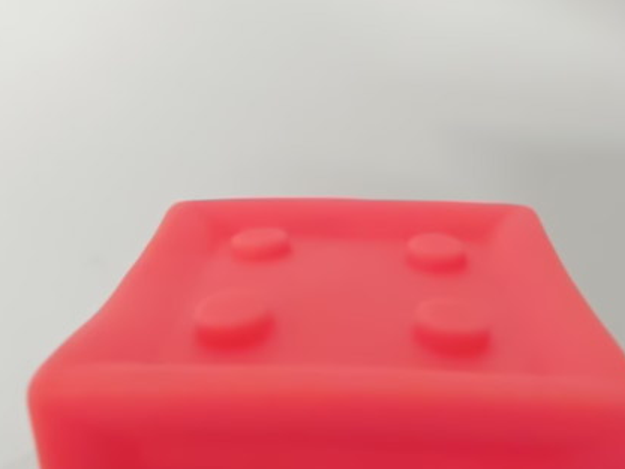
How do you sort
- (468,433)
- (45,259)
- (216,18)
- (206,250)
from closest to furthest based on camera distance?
1. (468,433)
2. (206,250)
3. (216,18)
4. (45,259)

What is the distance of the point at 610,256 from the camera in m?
0.20

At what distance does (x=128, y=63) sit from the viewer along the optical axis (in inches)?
7.58

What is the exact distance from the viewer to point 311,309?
8.1 cm

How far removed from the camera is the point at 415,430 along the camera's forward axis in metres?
0.07

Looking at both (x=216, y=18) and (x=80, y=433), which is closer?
(x=80, y=433)

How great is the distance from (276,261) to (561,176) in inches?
4.88

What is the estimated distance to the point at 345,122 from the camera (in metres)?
0.19

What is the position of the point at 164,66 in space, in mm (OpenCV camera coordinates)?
(-37, -42, 192)

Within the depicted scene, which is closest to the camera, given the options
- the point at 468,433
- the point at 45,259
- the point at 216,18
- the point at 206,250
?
the point at 468,433

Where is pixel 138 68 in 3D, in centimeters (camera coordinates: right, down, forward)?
(-4.3, -4.2, 19.3)

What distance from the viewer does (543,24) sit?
0.18 m

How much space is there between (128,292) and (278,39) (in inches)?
4.68

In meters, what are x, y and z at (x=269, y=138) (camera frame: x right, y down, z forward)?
(-0.011, -0.025, 0.196)

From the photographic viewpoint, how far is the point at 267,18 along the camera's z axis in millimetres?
187

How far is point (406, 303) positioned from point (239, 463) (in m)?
0.03

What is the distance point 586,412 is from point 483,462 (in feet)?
0.03

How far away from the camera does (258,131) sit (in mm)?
196

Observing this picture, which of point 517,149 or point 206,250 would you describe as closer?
point 206,250

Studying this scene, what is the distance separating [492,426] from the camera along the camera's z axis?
0.07 m

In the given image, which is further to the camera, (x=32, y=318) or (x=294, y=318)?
(x=32, y=318)
